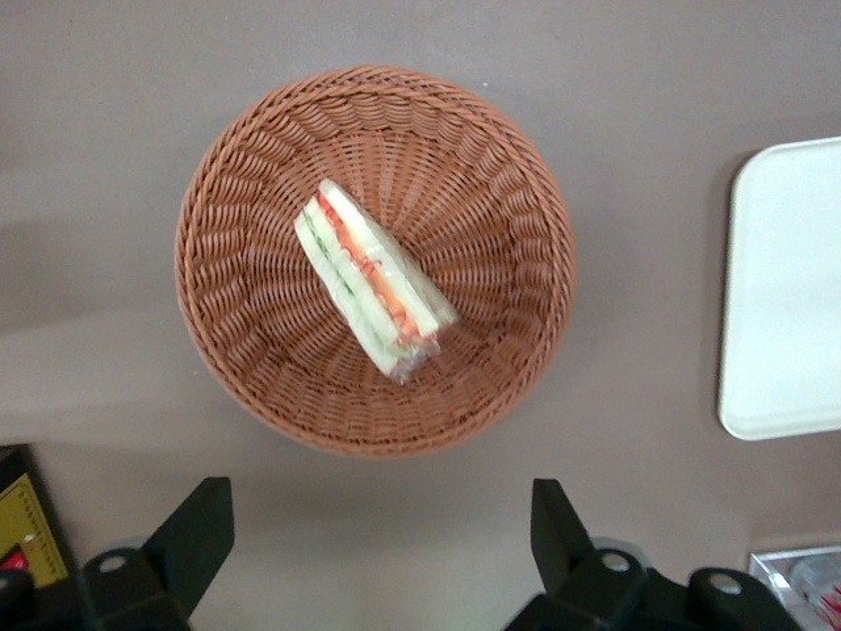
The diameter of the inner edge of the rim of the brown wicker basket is 273 mm.
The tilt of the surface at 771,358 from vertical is 89 deg.
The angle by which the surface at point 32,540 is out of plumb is 0 deg.
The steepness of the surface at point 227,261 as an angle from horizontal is 61 deg.
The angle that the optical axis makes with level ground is 73 deg.
